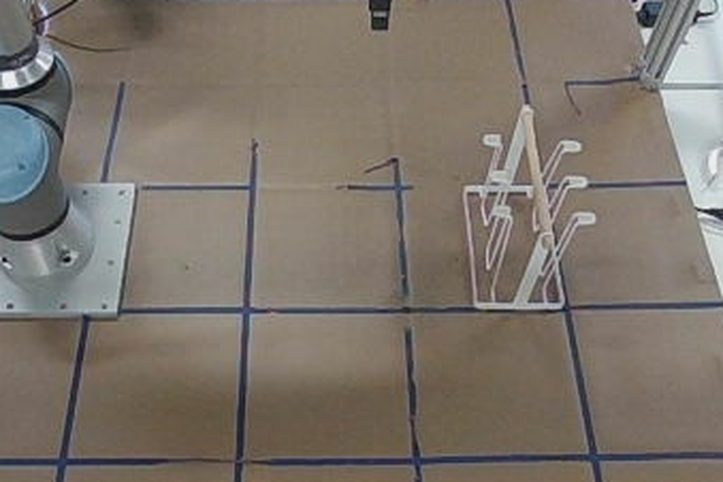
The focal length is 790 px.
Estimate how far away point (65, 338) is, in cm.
116.1
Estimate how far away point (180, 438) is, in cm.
108.3
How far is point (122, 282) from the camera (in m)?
1.201
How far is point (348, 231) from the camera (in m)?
1.256
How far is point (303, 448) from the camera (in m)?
1.070
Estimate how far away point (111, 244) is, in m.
1.225
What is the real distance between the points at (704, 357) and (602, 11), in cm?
75.5
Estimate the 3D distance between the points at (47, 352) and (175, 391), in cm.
20.2
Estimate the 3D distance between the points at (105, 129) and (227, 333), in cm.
48.2
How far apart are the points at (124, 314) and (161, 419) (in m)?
0.189
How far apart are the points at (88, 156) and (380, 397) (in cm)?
66.1
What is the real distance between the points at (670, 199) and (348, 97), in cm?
57.1
